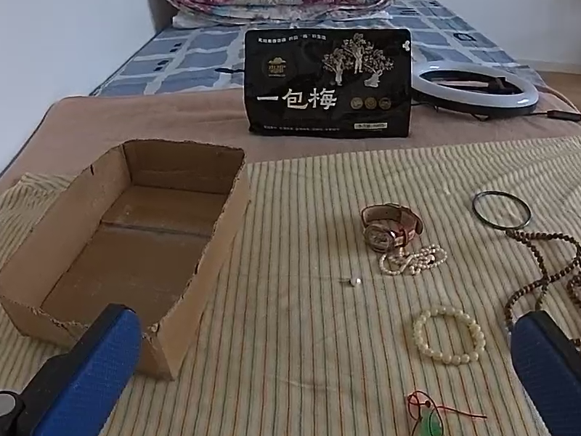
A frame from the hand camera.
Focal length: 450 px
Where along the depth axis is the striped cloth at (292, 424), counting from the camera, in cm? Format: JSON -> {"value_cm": 28.3}
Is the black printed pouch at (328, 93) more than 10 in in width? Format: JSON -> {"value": false}
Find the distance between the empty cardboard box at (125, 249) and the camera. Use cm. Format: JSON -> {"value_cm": 42.2}
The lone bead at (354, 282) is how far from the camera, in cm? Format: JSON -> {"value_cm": 39.4}
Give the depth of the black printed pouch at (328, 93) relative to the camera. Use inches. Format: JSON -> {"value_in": 24.4}
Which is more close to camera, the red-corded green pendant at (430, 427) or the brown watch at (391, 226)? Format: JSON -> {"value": "red-corded green pendant"}
